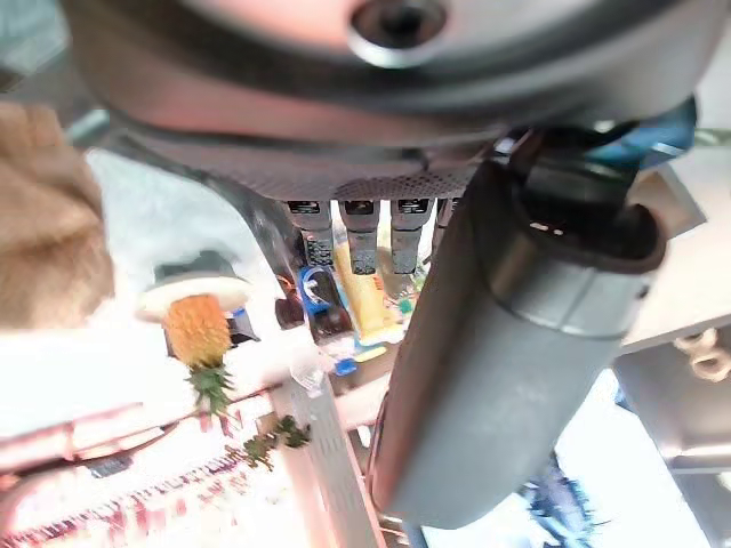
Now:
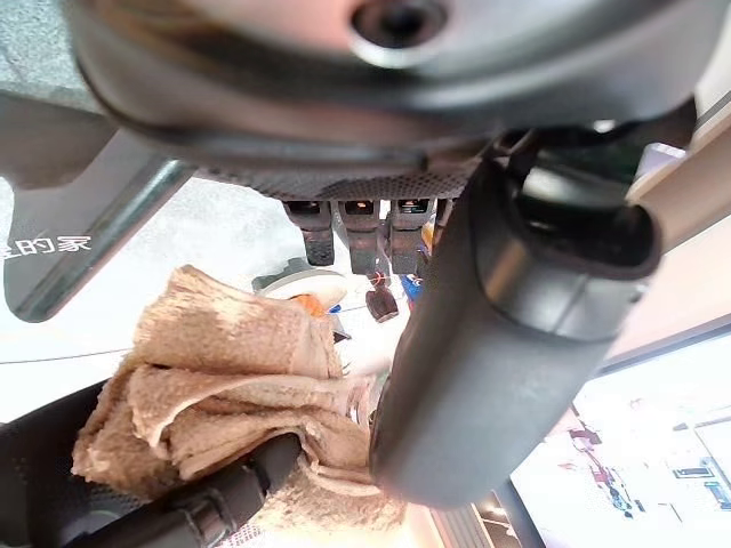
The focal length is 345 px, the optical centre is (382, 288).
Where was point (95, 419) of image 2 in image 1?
out of view
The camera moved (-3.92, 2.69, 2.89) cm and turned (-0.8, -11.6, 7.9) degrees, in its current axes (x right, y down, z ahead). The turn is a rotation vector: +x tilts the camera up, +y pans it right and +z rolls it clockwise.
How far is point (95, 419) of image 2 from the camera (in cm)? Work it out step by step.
In image 1: out of view, so can't triangulate
Depth ~ 11.7 cm
